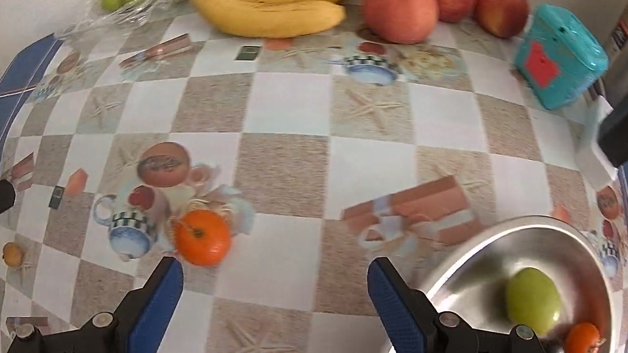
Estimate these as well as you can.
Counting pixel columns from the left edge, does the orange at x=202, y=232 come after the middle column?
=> No.
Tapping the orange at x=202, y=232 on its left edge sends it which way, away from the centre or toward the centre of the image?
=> Toward the centre.
